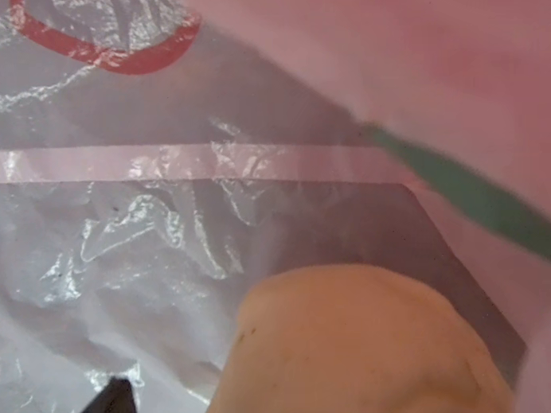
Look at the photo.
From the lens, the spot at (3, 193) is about 167 millimetres away.
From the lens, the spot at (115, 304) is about 167 millimetres away.
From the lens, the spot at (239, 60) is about 156 millimetres away.
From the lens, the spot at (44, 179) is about 165 millimetres away.
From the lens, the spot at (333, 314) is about 120 millimetres away.
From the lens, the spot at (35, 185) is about 166 millimetres away.
